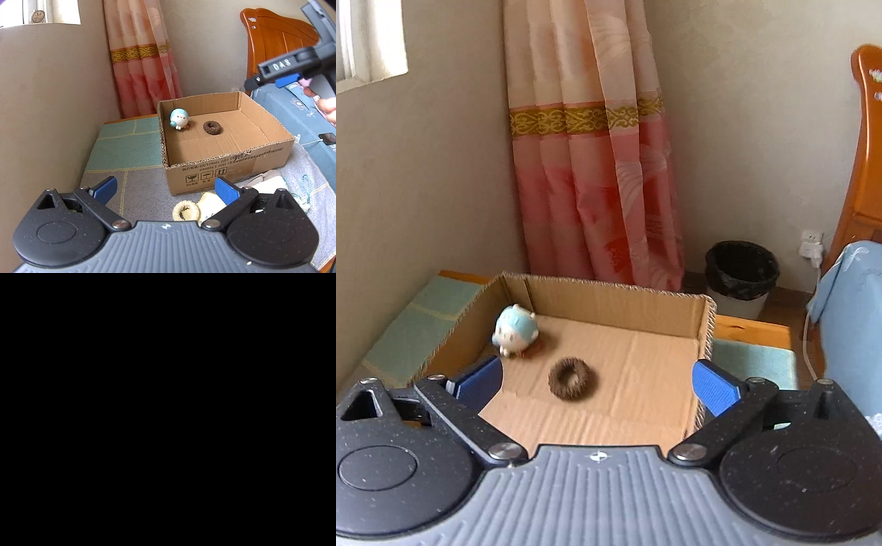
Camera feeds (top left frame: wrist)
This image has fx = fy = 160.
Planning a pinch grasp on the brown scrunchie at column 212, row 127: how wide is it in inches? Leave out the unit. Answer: 1.8
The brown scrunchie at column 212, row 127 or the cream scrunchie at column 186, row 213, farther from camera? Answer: brown scrunchie
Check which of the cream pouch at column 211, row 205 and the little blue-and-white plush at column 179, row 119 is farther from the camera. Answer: little blue-and-white plush
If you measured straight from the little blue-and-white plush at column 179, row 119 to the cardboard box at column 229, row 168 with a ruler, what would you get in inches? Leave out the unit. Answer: 7.2
